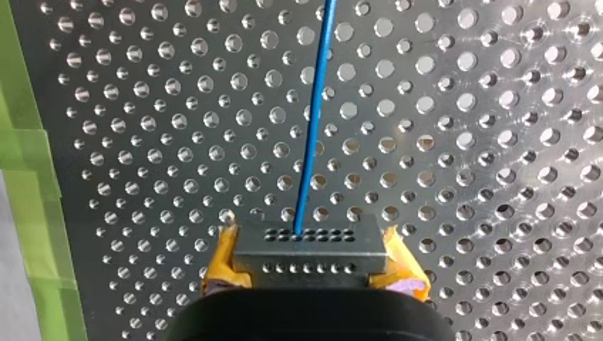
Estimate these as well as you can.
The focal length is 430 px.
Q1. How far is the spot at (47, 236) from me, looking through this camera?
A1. 297mm

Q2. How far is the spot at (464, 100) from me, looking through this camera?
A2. 219mm

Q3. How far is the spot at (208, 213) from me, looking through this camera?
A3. 268mm

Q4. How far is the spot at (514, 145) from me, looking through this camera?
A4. 221mm

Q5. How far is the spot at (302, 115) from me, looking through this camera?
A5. 238mm

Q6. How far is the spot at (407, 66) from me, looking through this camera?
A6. 220mm

